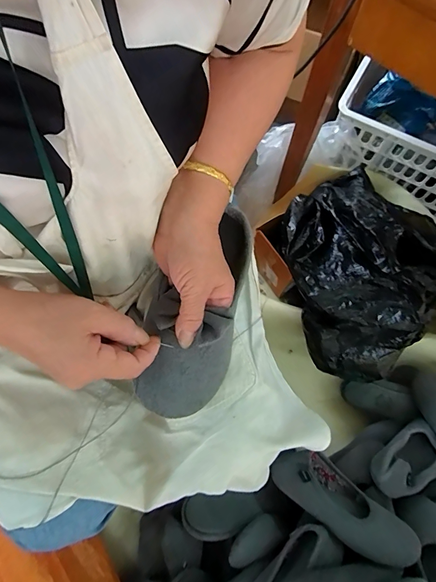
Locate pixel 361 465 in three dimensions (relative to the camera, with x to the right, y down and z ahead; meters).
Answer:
(0.269, 0.327, 0.662)

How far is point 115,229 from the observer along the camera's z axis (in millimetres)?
286

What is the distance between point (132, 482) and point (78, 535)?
0.07 meters

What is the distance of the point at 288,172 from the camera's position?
855 mm

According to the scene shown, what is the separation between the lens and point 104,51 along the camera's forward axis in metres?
0.17

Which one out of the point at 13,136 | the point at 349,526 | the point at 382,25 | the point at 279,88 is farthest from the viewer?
the point at 349,526

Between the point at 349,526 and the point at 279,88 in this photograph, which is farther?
the point at 349,526

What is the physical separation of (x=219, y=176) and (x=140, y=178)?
0.10 meters

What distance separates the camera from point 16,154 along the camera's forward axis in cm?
20.7

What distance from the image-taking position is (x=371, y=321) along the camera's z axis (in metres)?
0.64

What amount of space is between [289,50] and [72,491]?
0.46 m

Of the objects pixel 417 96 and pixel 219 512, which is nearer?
pixel 219 512

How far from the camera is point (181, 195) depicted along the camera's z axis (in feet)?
1.04

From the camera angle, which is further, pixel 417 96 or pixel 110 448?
pixel 417 96

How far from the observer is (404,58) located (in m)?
0.50

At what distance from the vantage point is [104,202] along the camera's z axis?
0.830 ft

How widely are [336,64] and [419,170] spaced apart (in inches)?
13.48

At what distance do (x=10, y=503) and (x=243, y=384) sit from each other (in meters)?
0.25

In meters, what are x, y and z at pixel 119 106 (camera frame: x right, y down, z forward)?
(-0.054, -0.101, 0.192)

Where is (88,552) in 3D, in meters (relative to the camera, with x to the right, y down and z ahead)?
(-0.209, 0.420, 0.566)

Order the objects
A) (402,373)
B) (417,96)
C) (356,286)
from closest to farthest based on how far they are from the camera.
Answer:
(356,286) < (417,96) < (402,373)

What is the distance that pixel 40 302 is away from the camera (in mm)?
280

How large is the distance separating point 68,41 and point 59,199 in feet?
0.33
